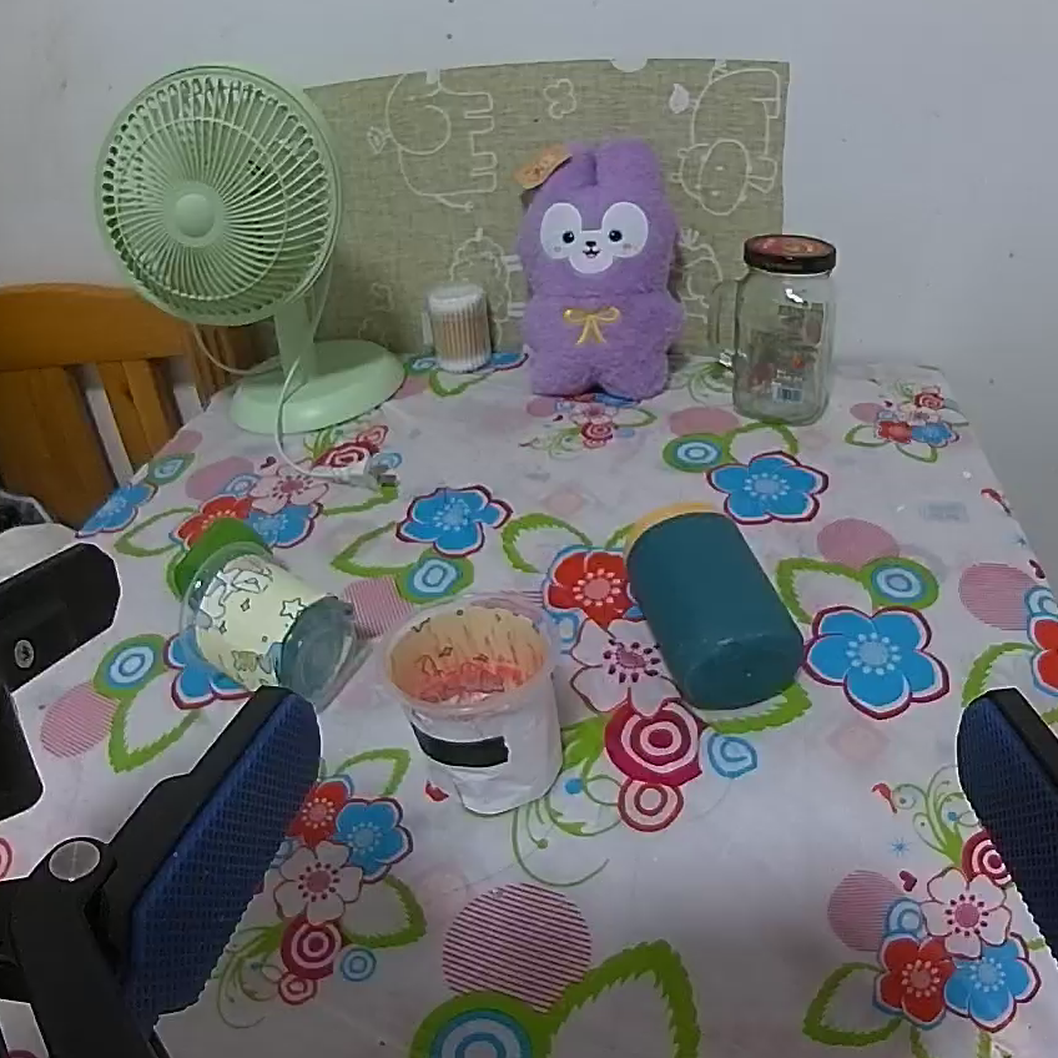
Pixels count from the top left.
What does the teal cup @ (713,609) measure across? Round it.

6 cm

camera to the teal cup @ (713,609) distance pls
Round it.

36 cm

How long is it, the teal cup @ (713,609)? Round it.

11 cm

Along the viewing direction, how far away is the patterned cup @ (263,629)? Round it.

33 cm

